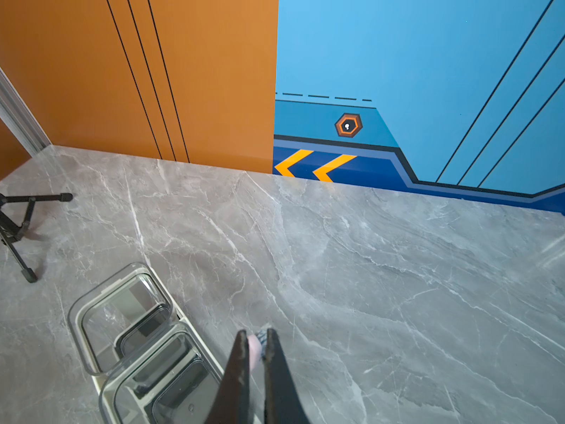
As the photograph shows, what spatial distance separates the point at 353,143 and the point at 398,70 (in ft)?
0.414

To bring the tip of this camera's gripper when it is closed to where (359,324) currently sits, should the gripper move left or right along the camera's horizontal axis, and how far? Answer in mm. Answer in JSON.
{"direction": "right", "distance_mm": 108}

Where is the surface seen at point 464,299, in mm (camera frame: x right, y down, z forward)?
(250, 113, 363)

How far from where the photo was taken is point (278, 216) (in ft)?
1.430

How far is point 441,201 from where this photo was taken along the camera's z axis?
0.488 meters

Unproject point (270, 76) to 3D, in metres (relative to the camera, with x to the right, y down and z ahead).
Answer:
(-0.022, -0.213, 0.396)

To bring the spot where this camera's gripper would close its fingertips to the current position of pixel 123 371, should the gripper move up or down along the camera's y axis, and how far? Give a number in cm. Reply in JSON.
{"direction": "down", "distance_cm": 7.3}

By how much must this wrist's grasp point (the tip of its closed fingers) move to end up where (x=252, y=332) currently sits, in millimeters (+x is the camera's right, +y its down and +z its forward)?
(-30, 95, 210)

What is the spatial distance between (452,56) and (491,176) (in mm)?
235

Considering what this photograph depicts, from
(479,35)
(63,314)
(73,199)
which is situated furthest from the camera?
(73,199)

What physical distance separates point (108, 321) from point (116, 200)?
22.8 centimetres

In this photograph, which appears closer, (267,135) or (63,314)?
(63,314)

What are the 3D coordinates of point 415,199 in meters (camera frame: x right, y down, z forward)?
(0.252, -0.023, 0.489)

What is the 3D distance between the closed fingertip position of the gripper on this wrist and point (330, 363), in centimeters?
24.0

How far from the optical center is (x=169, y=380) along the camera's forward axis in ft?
0.817

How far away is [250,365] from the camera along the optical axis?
0.395 feet

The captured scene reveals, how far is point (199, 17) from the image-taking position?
34.7 centimetres

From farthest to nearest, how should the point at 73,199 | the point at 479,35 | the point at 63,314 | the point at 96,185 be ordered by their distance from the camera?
the point at 96,185
the point at 73,199
the point at 479,35
the point at 63,314

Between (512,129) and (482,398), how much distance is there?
36.7 centimetres

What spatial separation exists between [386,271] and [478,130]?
268mm

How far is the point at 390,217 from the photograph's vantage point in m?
0.453

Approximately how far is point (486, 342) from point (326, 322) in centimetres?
19.5

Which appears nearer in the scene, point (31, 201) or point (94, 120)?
point (31, 201)

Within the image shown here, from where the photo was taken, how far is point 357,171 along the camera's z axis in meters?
0.505

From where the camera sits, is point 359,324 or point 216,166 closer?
point 359,324

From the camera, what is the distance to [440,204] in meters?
0.484

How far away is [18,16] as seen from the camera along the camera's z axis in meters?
0.363
